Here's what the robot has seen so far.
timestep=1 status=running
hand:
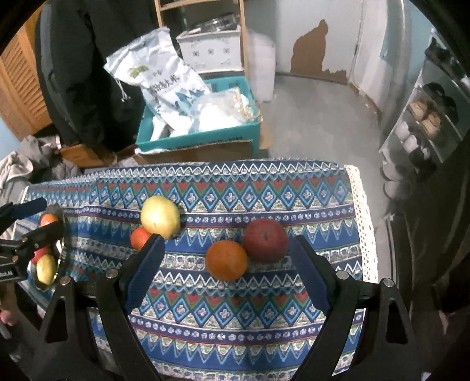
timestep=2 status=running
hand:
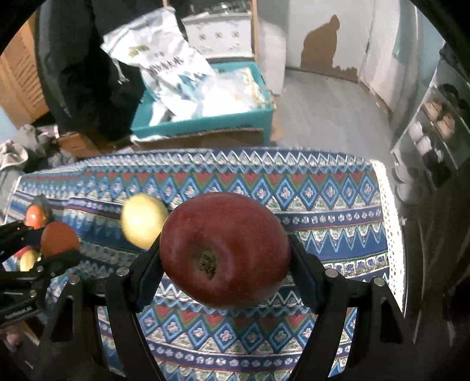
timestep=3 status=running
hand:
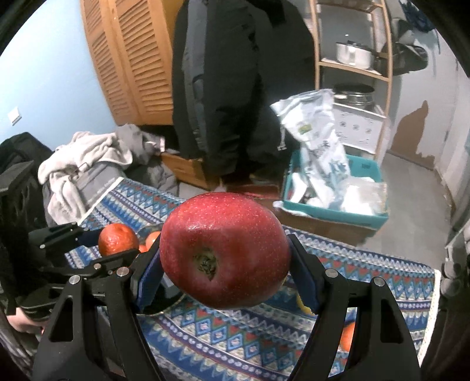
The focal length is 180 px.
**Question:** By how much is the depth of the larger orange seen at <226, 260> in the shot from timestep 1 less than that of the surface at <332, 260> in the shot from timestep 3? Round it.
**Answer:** 8 centimetres

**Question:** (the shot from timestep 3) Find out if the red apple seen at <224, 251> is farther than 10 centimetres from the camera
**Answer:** no

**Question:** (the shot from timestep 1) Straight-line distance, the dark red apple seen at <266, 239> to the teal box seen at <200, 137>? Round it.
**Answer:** 32 centimetres

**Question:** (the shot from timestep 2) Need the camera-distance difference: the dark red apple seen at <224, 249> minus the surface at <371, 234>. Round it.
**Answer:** -13 centimetres

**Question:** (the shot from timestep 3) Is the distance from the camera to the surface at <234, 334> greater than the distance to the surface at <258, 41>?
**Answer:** no

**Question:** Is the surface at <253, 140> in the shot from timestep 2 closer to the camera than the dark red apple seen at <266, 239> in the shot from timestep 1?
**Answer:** no

